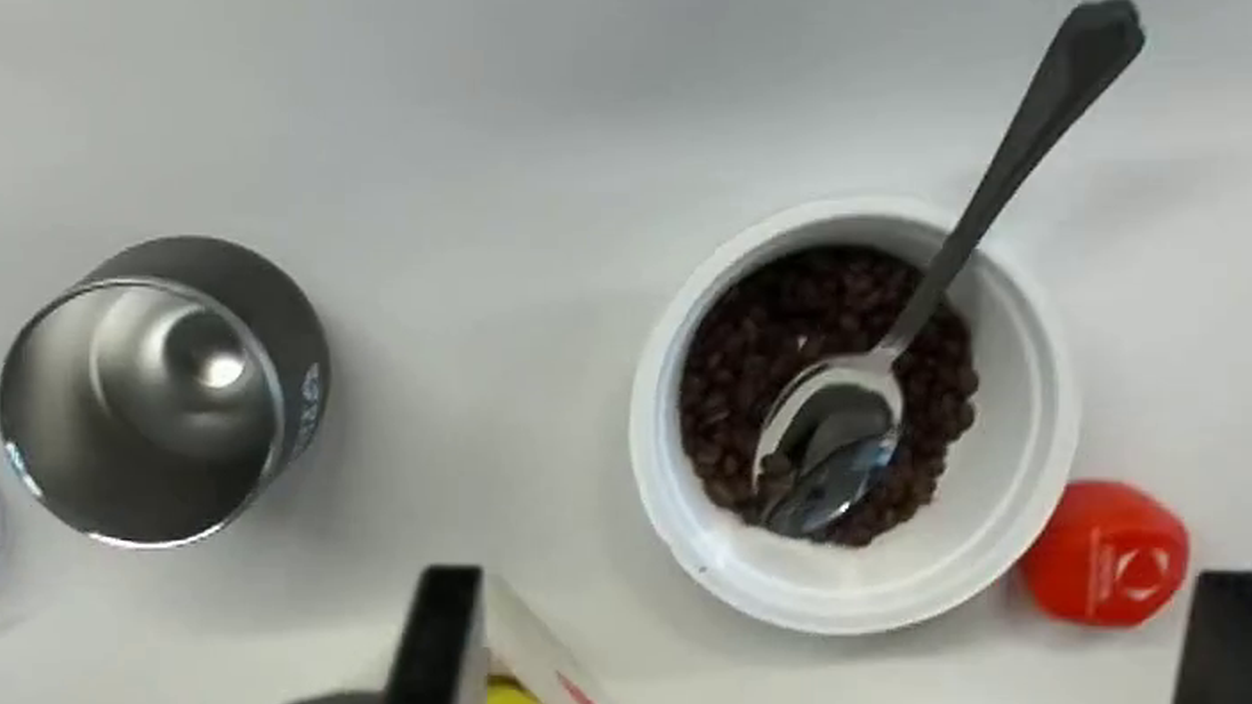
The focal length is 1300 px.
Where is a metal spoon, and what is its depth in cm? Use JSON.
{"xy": [813, 420], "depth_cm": 46.9}
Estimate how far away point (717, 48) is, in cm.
45.7
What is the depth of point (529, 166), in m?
0.465
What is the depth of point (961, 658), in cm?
52.5
